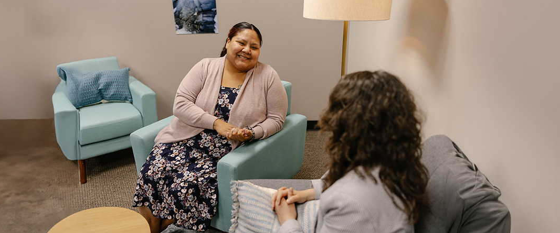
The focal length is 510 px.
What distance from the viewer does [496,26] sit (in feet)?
6.94

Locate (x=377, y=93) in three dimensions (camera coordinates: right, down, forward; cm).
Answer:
(28, -7, 148)

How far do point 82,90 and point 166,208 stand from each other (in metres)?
1.97

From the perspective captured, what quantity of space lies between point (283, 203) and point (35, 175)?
2734mm

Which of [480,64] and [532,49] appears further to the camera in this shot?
[480,64]

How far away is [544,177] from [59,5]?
4516 mm

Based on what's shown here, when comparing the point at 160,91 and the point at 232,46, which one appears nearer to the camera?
the point at 232,46

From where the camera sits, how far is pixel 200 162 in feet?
9.41

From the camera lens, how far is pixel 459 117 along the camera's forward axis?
2.48 meters

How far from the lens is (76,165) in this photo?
13.4ft

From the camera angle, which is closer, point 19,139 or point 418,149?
point 418,149

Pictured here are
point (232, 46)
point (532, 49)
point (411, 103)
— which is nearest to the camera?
point (411, 103)

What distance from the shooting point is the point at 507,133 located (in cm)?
205

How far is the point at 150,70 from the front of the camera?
5.06 m

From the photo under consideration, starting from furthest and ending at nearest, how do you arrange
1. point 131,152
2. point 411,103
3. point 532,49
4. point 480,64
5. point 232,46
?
point 131,152 → point 232,46 → point 480,64 → point 532,49 → point 411,103

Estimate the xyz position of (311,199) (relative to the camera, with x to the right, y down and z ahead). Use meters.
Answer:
(0.12, 0.33, 2.03)

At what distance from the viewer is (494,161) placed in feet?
7.15

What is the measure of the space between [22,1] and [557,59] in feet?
15.5

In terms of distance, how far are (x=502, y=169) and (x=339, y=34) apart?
3065mm

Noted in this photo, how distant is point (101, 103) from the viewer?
448 centimetres

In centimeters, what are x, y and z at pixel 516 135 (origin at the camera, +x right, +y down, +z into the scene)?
(89, 7, 199)

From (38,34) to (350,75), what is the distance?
14.2 feet

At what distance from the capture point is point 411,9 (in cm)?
300
